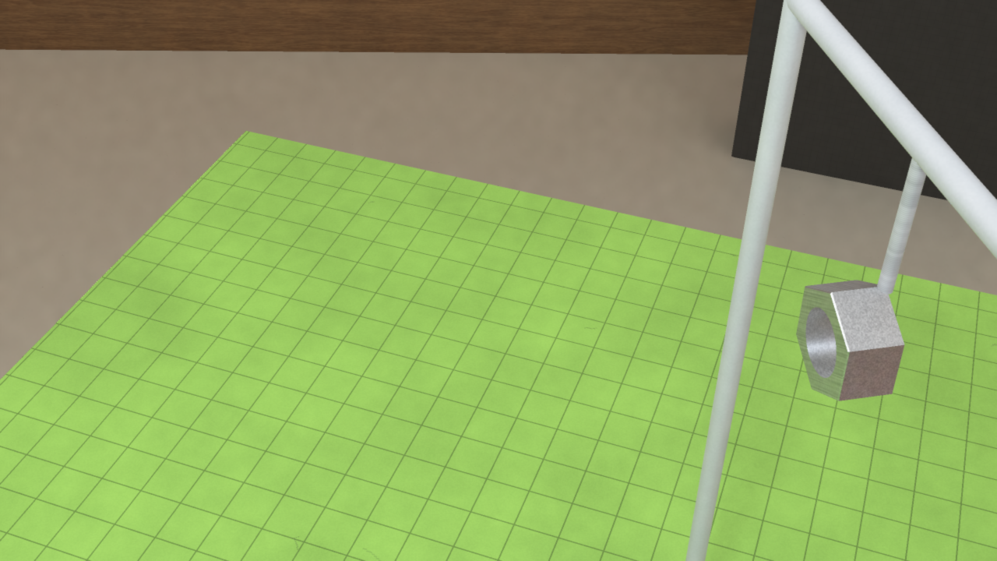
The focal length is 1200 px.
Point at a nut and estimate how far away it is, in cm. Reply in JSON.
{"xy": [855, 338], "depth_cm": 27.3}
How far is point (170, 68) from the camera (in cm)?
239.7
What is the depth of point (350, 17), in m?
2.409
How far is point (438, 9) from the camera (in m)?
2.399
